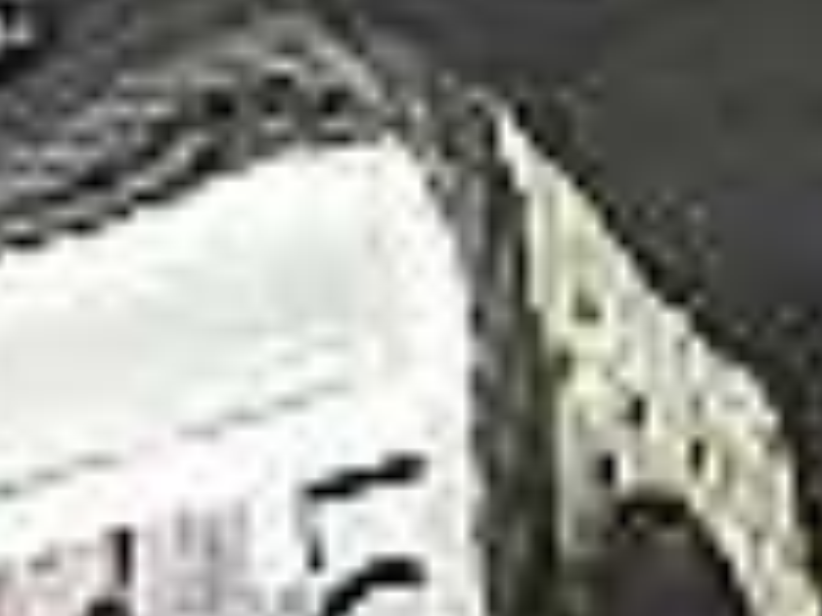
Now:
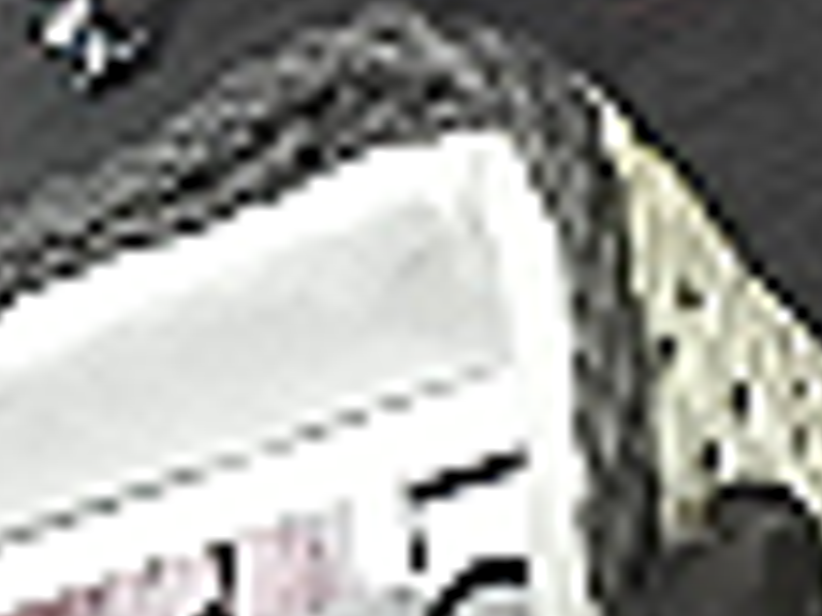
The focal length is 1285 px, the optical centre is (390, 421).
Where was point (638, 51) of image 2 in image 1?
[583, 65]
